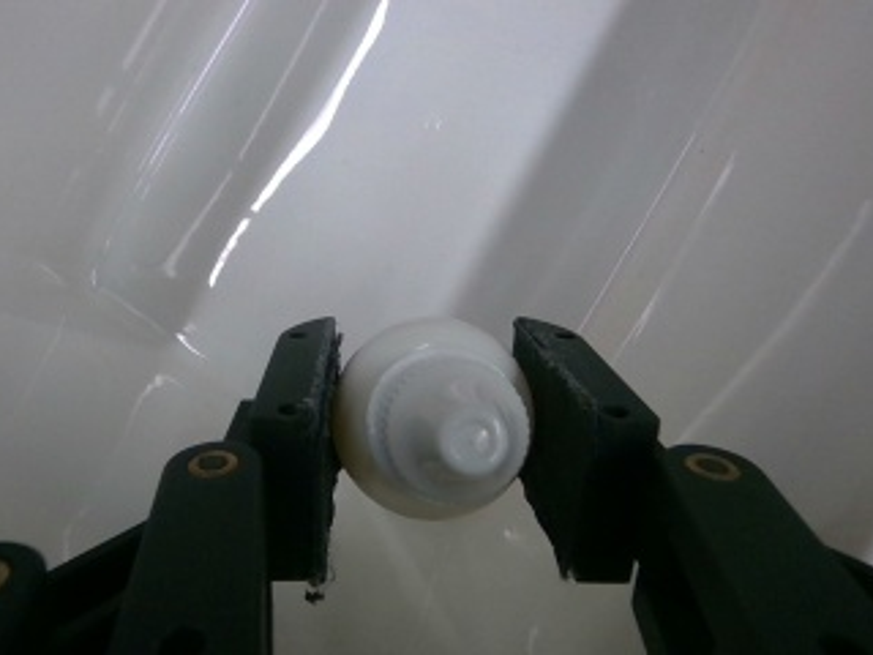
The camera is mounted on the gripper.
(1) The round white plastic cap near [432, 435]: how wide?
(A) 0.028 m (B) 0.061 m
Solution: (A) 0.028 m
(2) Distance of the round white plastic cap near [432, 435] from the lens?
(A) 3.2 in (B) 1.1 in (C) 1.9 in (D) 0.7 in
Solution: (A) 3.2 in
